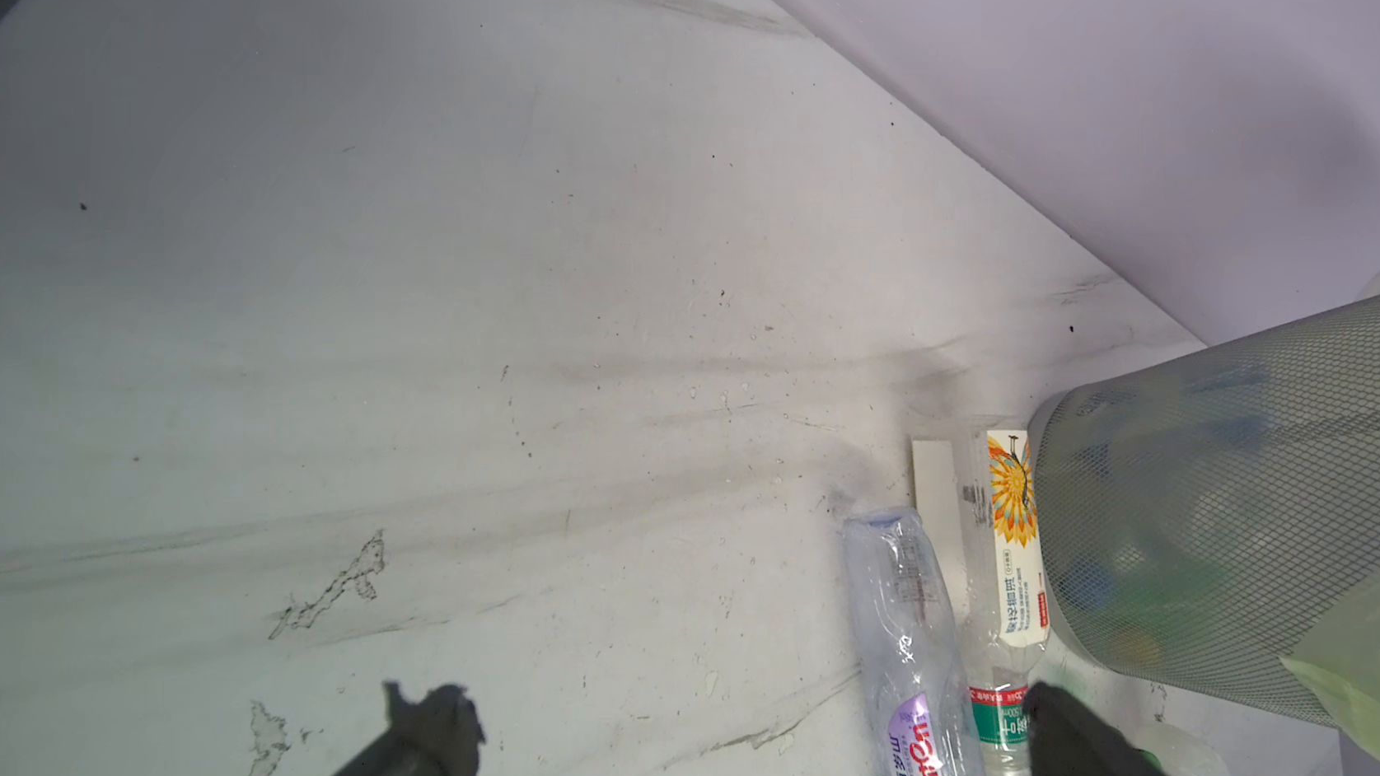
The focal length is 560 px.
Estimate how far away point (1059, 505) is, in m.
0.387
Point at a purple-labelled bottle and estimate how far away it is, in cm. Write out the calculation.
Pixel: (915, 684)
Opposite edges: (866, 713), (968, 692)
Span in the image = √((968 - 866)² + (713 - 692)²) = 104 px
Physical span ≈ 5.5 cm
Distance from the camera = focal length × physical span / span in the image = 560 × 5.5 / 104 = 29.6 cm
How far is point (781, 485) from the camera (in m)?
0.327
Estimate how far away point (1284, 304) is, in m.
0.568
